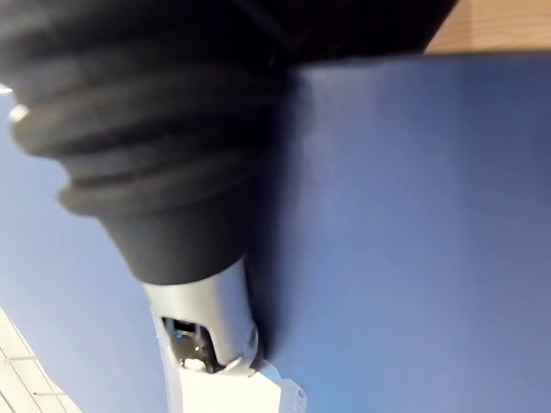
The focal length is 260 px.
Question: What depth would a depth sensor at the camera report for the spot at column 164, row 202? I need it in centimetres.
Answer: It's 6.0 cm away.

Question: Of the spot at column 491, row 371 and the spot at column 426, row 167, is the latter farther from the camera? Write 1 for yes and 0 for no.
Answer: 0

Question: Give the depth of the spot at column 506, row 332 relative to the camera. I need it in centimetres.
Answer: The camera is 10.5 cm from the spot at column 506, row 332.

